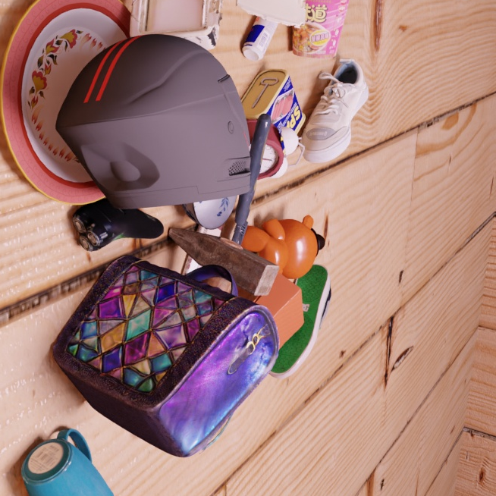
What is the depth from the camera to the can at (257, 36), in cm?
101.4
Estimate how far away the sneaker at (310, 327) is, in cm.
128.2
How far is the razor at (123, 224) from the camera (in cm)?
83.3
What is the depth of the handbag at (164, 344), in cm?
82.6
